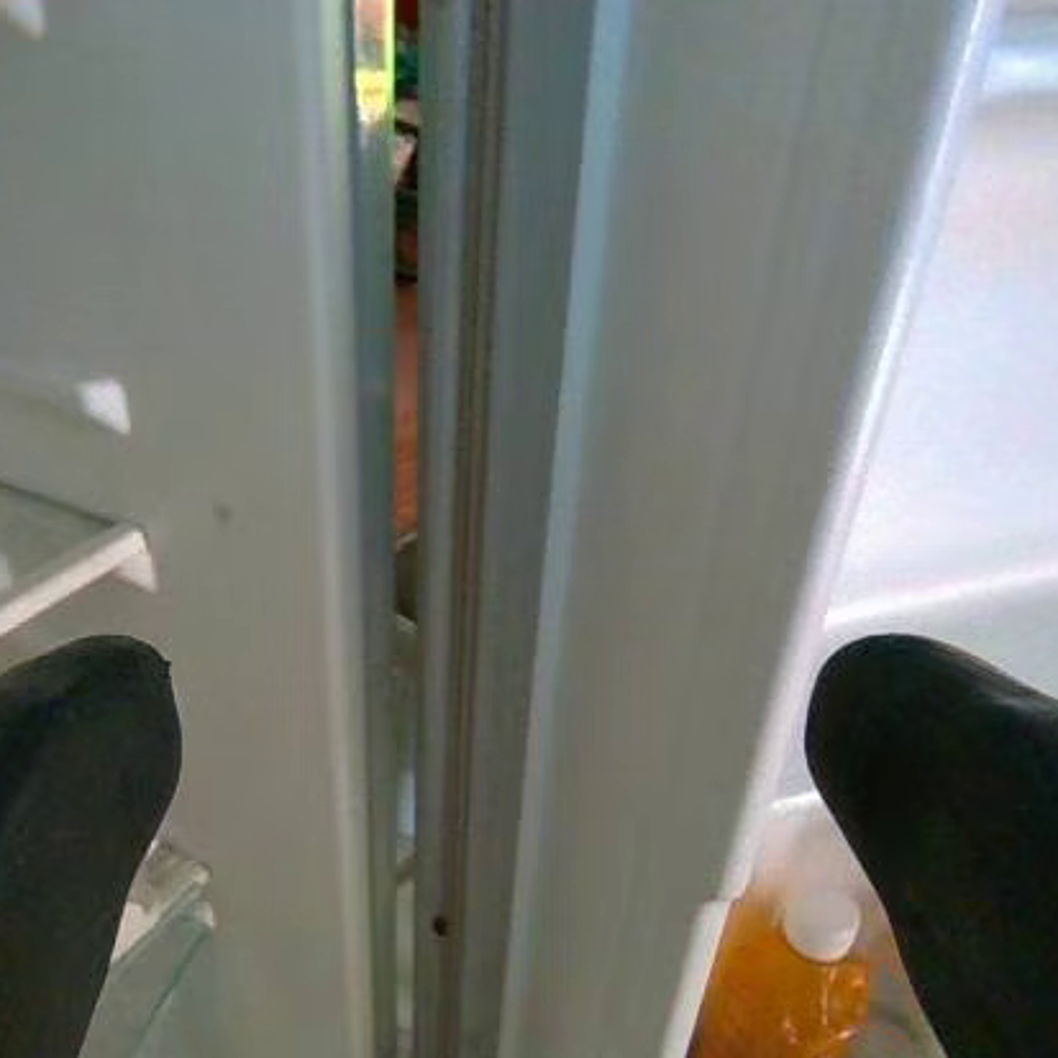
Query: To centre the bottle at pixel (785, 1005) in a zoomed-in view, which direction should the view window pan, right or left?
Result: right
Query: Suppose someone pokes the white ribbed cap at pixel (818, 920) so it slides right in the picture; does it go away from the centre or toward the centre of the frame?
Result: away from the centre
